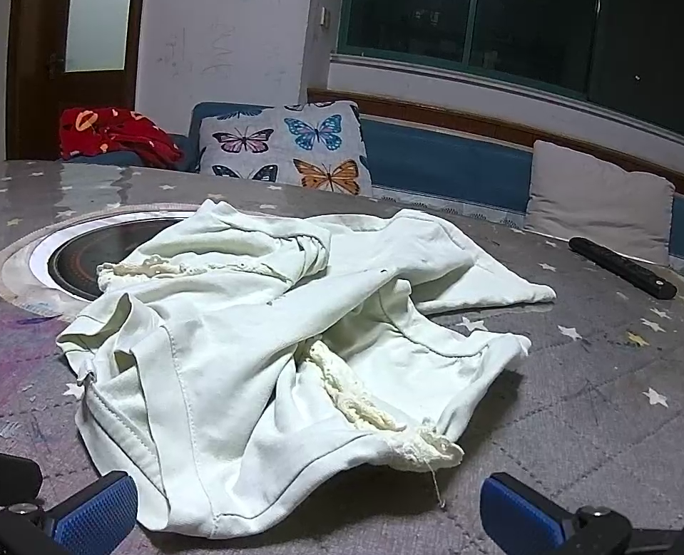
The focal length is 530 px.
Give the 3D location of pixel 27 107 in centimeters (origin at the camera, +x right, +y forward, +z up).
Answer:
(-172.7, 250.1, 102.2)

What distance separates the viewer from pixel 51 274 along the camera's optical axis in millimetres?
378

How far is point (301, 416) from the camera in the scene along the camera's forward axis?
204mm

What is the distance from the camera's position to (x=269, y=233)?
45.7 centimetres

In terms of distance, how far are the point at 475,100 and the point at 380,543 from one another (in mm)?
2664

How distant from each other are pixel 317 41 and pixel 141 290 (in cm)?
229.0

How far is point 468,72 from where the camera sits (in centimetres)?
266.3

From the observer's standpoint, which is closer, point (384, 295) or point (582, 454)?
point (582, 454)

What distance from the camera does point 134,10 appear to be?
2154 mm

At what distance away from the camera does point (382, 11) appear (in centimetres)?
265.1

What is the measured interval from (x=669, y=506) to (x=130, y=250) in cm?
45.2

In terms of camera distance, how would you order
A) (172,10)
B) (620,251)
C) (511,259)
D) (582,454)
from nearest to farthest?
(582,454) < (511,259) < (620,251) < (172,10)

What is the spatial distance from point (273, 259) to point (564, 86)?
8.900ft

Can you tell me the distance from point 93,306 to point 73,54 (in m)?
2.93

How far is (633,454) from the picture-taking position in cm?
25.1

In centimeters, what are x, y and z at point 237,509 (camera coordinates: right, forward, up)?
(-3.8, 17.6, -8.3)

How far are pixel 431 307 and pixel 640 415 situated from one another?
0.17 meters

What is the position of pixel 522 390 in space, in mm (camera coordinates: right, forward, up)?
(109, 301, -66)

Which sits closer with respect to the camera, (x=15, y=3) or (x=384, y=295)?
(x=384, y=295)

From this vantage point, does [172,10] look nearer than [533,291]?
No

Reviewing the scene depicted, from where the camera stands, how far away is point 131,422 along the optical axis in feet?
0.64

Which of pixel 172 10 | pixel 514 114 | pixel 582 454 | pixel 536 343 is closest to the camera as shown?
pixel 582 454

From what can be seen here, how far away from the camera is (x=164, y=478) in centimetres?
18.5
